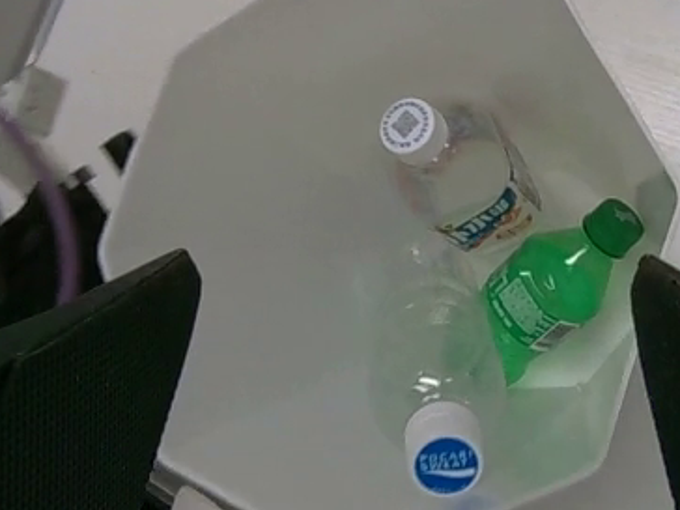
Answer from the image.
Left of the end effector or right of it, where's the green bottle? right
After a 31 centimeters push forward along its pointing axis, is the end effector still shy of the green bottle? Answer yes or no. no
